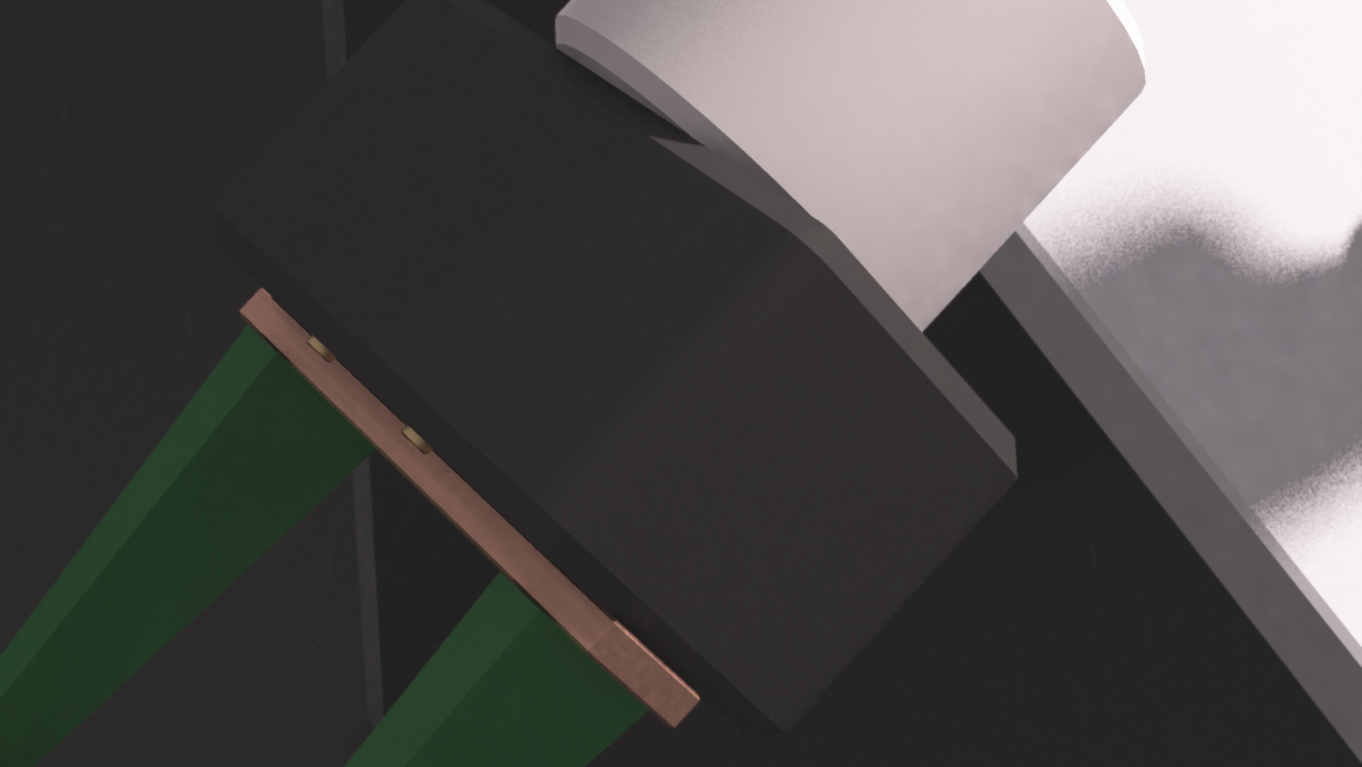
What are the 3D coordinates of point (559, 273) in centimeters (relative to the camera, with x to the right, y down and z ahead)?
(-1.7, -1.5, 42.8)

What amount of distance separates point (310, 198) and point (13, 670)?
0.09m

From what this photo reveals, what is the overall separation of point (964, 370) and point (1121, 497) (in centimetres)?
15.4

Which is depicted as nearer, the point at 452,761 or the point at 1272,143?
the point at 452,761

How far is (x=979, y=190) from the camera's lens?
0.45 m

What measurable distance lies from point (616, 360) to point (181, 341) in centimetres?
133.1

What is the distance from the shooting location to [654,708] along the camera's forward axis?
0.42 metres

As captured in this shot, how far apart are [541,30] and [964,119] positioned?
0.79 metres

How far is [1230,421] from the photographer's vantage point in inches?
27.92

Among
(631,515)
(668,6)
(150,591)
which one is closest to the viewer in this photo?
(631,515)

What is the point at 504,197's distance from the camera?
446 mm

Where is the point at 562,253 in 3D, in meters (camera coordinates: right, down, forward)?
(-0.016, -0.018, 0.430)

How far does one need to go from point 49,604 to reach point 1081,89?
181mm

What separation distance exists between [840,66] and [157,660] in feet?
3.95

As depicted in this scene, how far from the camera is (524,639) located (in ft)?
1.37

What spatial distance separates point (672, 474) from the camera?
0.41 m

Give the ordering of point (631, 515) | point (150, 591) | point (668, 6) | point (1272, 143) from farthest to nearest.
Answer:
point (1272, 143) → point (150, 591) → point (668, 6) → point (631, 515)

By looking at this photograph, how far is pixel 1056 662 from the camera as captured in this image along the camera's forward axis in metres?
1.61

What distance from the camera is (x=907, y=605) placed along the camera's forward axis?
162.9 cm

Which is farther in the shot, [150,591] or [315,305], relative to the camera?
[150,591]

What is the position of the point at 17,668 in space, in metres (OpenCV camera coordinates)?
(-0.104, 0.045, 0.488)

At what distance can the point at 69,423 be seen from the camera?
5.498 ft

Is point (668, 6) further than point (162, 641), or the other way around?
point (162, 641)
